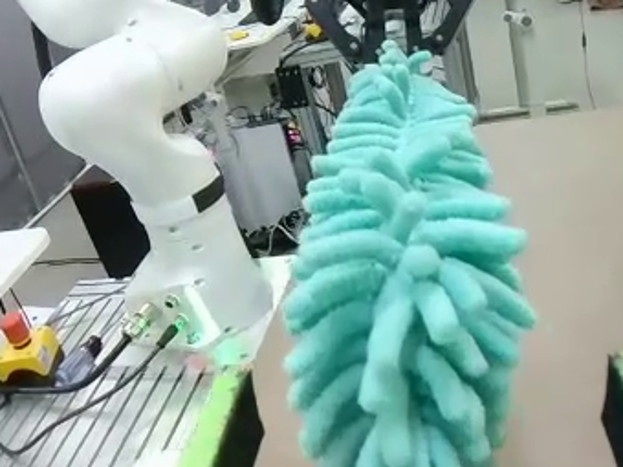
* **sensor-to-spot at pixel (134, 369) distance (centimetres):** 83
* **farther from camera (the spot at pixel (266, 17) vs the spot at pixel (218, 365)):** spot at pixel (218, 365)
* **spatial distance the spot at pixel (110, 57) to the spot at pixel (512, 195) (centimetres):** 47
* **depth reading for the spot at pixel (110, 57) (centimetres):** 68
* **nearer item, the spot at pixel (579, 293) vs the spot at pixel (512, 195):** spot at pixel (579, 293)
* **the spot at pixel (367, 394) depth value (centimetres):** 15
